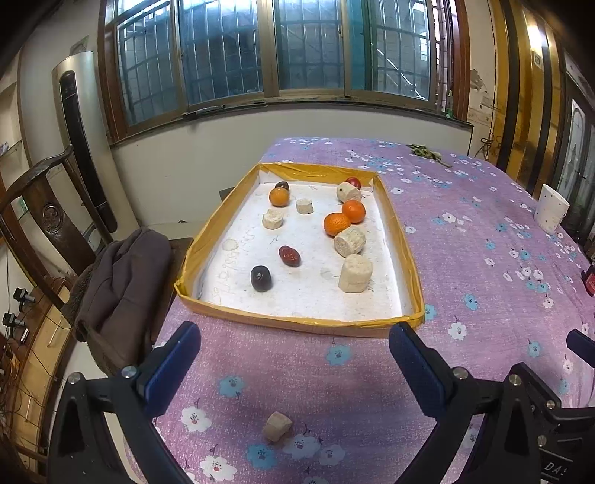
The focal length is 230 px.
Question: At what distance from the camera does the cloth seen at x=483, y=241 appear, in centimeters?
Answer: 28.5 centimeters.

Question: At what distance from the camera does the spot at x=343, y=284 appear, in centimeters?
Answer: 22.7 centimeters.

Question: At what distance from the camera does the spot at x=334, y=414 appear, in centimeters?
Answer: 14.5 centimeters.

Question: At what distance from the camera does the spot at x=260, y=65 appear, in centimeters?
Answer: 112.5 centimeters.

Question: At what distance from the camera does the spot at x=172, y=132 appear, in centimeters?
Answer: 125.0 centimeters.

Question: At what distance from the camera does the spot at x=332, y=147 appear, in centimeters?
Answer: 57.5 centimeters.

